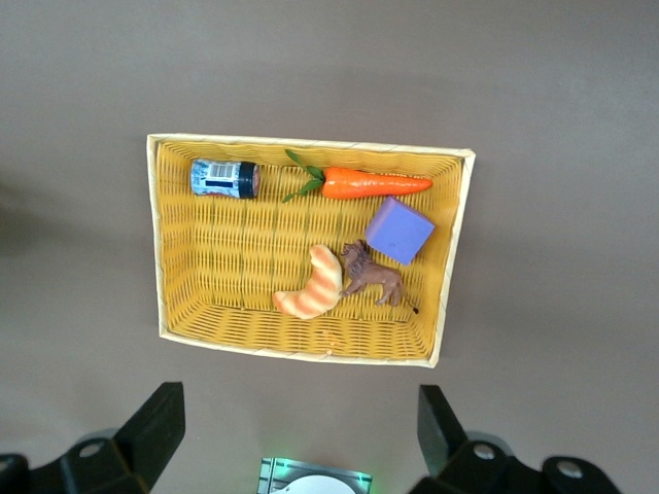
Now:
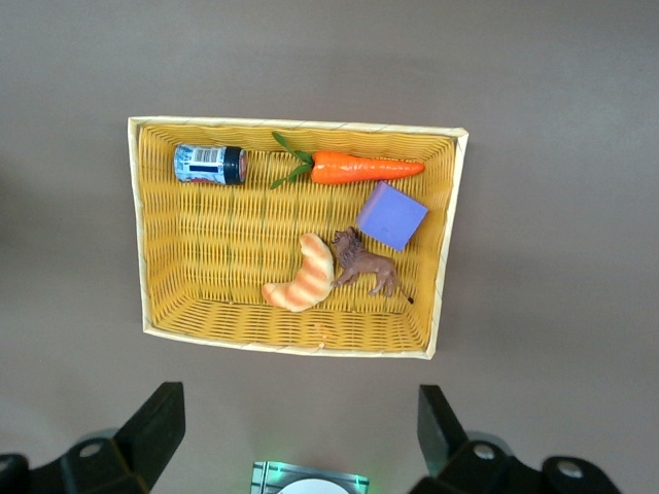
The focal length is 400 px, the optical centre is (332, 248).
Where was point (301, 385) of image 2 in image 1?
[308, 387]
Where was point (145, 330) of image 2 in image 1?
[161, 335]
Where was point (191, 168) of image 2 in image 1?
[206, 183]
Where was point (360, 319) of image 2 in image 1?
[367, 327]
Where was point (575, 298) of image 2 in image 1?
[574, 311]
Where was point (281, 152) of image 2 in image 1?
[293, 167]
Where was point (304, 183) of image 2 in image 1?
[315, 197]
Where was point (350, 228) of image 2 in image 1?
[359, 241]
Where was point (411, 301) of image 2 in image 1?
[416, 310]
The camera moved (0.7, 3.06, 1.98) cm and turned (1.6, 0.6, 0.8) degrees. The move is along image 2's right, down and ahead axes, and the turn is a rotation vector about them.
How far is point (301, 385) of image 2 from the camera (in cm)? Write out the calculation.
In image 1: (308, 387)
Lens distortion: small
With the camera's turn undone = (308, 387) rotated by (-1.6, -0.6, -0.8) degrees = (306, 400)
Disparity in y = 400 - 385 = 15 px
Pixels from centre = 400 - 248 = 152 px
Depth = (focal length * move down - pixels from centre * move ahead) / disparity = (400 * 3.06 - 152 * 1.98) / 15 = (1224 - 300.96) / 15 = 923.04 / 15 = 61.5 cm
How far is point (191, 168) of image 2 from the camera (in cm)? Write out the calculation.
In image 1: (206, 183)
Lens distortion: small
With the camera's turn undone = (206, 183) rotated by (-1.6, -0.6, -0.8) degrees = (201, 196)
Disparity in y = 196 - 168 = 28 px
Pixels from centre = 196 - 248 = -52 px
Depth = (focal length * move down - pixels from centre * move ahead) / disparity = (400 * 3.06 - (-52) * 1.98) / 28 = (1224 - (-102.96)) / 28 = 1326.96 / 28 = 47.4 cm
